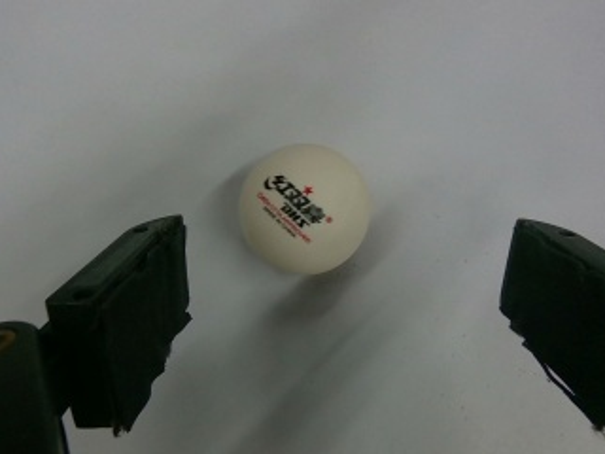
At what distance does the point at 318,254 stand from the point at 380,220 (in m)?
0.043

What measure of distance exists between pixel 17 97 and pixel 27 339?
0.404 ft

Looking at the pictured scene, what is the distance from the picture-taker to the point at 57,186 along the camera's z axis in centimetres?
14.2

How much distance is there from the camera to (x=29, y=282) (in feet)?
0.446

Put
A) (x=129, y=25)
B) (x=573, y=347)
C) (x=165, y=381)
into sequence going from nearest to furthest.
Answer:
(x=573, y=347) < (x=165, y=381) < (x=129, y=25)

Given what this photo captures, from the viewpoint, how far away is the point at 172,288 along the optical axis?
89mm

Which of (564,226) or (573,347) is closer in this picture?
(573,347)

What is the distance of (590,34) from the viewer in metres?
0.164

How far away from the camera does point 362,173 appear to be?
0.487 ft

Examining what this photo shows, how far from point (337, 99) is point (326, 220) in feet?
0.217

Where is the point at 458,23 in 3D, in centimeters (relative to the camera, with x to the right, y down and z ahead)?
(6.2, -8.1, 16.2)

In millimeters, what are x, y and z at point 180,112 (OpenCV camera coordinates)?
(-44, -42, 149)

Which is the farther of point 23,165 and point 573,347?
point 23,165

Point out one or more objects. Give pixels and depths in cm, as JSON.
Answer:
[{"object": "pale sheet-covered table", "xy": [475, 86], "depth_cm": 15.7}]

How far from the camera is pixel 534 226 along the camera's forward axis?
0.088 meters

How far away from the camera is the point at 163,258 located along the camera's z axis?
8.6 centimetres

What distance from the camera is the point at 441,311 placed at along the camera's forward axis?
5.54 inches

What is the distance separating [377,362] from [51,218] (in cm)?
12.0
